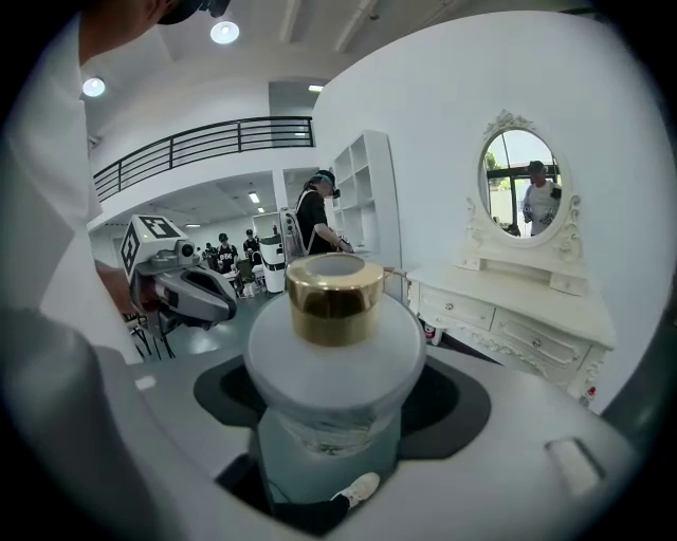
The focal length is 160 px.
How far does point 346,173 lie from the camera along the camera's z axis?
1843 mm

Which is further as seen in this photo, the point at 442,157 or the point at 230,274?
the point at 230,274

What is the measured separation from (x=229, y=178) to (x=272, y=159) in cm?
101.3

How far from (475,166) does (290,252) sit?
146.0cm

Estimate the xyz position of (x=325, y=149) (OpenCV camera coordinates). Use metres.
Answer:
(-0.249, -2.265, 2.679)

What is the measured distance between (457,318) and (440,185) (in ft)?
3.24

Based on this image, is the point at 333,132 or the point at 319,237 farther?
the point at 333,132

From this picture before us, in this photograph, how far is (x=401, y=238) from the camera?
5.296 feet

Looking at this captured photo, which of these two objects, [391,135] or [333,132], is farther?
[333,132]

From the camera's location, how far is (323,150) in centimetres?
278.2

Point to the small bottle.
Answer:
[333,350]

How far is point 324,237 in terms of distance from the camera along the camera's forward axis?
1.23 m

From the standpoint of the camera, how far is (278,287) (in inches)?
99.37

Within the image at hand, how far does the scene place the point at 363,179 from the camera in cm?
161.9

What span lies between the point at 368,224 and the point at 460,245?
3.958 feet

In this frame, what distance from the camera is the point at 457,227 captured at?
1023mm

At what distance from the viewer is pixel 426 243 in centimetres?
133.6

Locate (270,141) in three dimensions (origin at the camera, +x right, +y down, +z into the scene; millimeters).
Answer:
(-1482, -2754, 2816)
